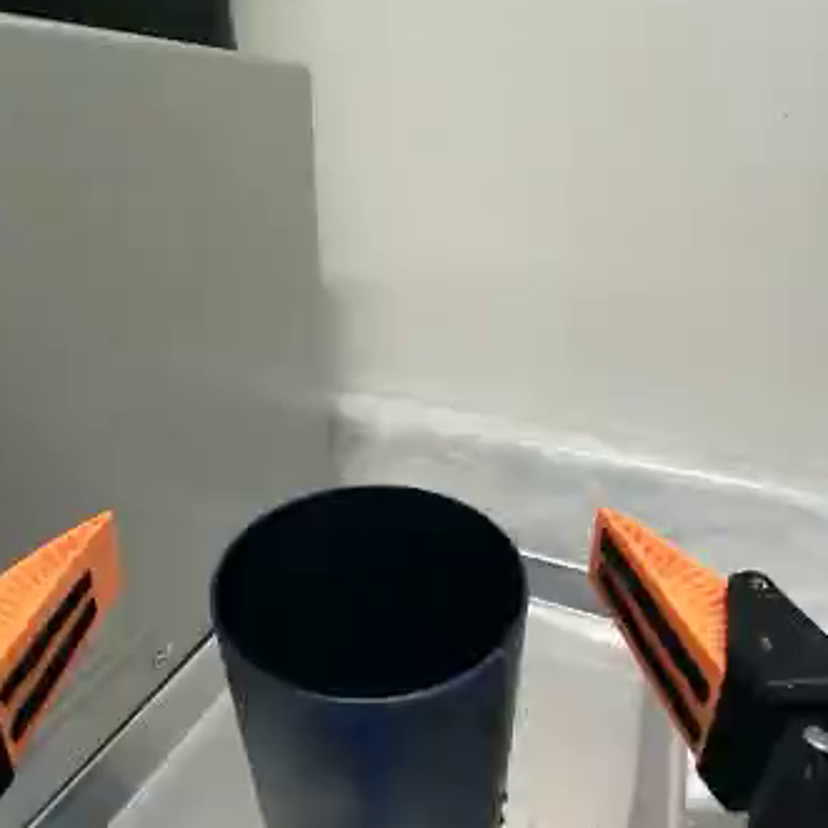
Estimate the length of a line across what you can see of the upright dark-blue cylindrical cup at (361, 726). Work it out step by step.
True size ~ 6.9 cm
Endpoints: (238, 726), (511, 726)
Size in pixels = 511 - 238 = 273 px
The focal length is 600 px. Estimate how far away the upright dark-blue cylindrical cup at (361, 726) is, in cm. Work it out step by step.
Depth = focal length * true size / size in pixels = 600 * 6.9 / 273 = 15.2 cm
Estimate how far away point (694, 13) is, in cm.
30.6
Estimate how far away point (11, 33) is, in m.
0.188
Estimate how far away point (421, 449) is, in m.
0.440
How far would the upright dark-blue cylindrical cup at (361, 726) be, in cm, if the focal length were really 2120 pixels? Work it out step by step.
Depth = focal length * true size / size in pixels = 2120 * 6.9 / 273 = 53.6 cm
